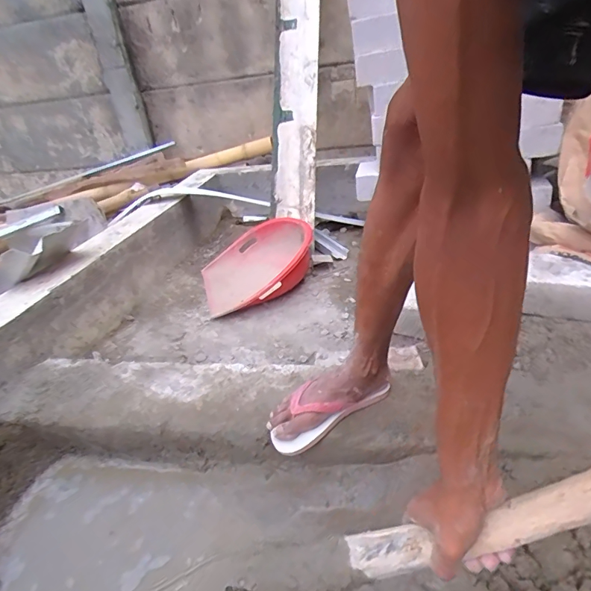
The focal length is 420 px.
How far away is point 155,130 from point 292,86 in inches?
44.32

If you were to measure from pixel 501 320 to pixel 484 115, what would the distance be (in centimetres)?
15.4

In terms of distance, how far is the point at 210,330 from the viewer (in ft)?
4.034

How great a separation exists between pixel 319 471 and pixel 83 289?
82.5 centimetres

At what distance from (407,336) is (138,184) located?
167.3 cm

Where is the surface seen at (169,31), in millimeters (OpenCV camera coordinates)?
(-684, -1435, 2277)

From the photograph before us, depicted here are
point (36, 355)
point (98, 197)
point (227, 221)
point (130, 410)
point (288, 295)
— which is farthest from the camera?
point (98, 197)

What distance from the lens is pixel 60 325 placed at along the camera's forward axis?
1081mm

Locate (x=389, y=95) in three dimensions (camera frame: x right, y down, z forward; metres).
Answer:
(0.310, -0.663, 1.385)

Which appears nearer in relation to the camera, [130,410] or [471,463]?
[471,463]

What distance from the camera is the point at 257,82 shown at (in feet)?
7.193

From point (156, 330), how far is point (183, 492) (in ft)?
2.037

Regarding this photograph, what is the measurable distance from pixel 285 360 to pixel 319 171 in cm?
116.2

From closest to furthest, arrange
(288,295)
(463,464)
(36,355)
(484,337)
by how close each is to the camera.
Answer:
(484,337)
(463,464)
(36,355)
(288,295)

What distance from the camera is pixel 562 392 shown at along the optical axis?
758 mm

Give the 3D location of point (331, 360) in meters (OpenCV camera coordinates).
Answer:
(0.089, 0.160, 1.029)

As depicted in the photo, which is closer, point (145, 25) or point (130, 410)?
point (130, 410)

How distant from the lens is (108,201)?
6.749 feet

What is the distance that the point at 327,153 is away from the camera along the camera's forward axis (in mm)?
2151

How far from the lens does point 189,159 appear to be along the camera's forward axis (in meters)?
2.253

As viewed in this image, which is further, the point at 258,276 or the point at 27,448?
the point at 258,276

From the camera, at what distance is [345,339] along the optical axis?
109.6 centimetres

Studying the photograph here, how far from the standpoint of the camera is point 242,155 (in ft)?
7.166
